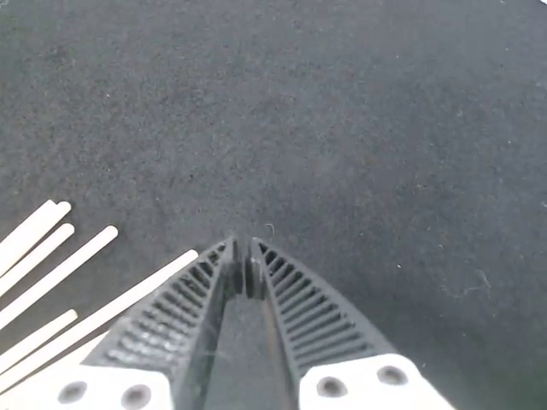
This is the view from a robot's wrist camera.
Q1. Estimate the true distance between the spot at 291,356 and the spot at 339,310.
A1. Approximately 19 millimeters

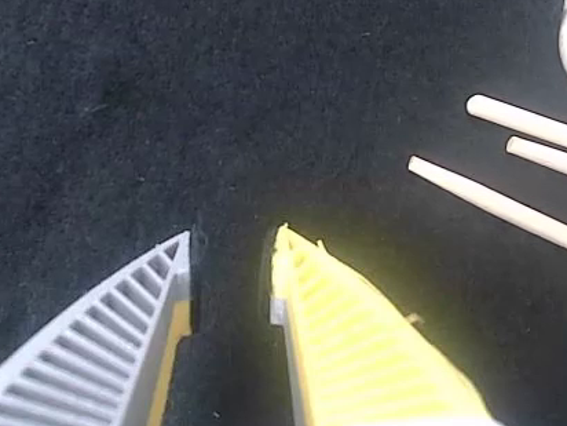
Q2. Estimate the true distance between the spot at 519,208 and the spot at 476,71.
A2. Approximately 39 millimeters

